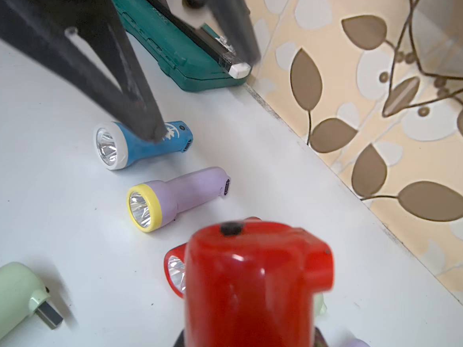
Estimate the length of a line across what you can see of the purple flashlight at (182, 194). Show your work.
Physical span ≈ 12.7 cm
Edges: (130, 212), (230, 179)
Span in pixels = sqrt((230 - 130)^2 + (212 - 179)^2) = 105 px
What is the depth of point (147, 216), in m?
0.269
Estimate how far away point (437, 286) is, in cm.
47.8
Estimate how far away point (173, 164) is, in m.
0.357
